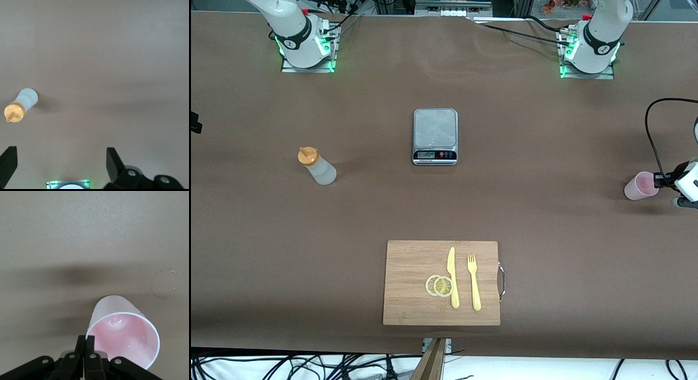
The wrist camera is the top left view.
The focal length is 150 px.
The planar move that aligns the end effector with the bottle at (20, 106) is 12.8 centimeters left and 0.0 centimeters up.
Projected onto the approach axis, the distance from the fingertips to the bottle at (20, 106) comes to 25.4 centimeters.
